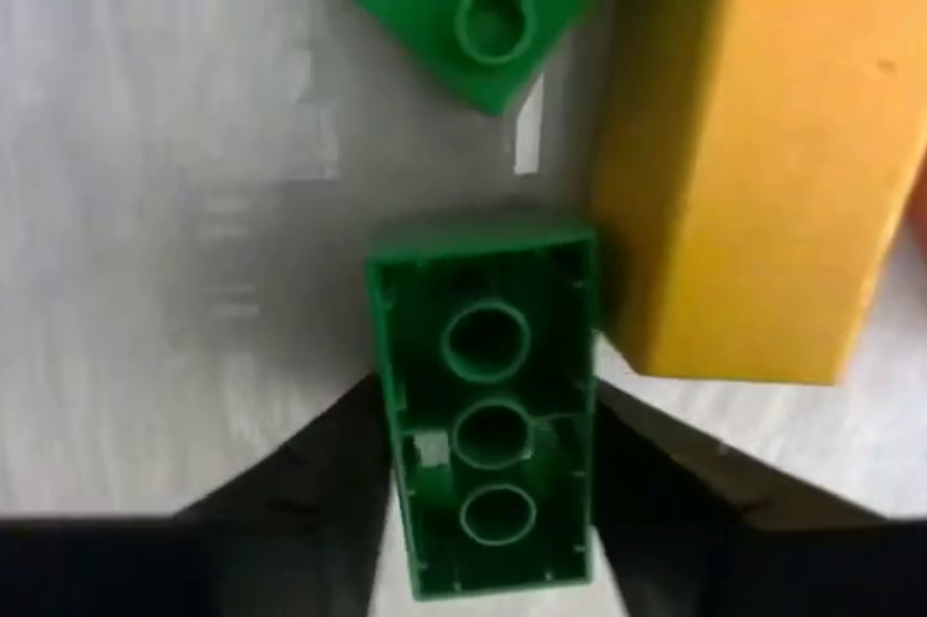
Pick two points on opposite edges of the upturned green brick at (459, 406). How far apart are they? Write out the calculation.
Actual span ≈ 3.0 cm
Endpoints: (387, 414), (591, 394)
Span in pixels = sqrt((591 - 387)^2 + (414 - 394)^2) = 205 px
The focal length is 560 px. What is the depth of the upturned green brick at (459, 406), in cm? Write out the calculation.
Depth = focal length * actual span / span in pixels = 560 * 3.0 / 205 = 8.2 cm
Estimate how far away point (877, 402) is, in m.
0.113
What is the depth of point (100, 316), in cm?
10.0
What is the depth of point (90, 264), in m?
0.096
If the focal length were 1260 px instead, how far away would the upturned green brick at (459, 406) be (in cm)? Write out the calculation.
Depth = focal length * actual span / span in pixels = 1260 * 3.0 / 205 = 18.4 cm
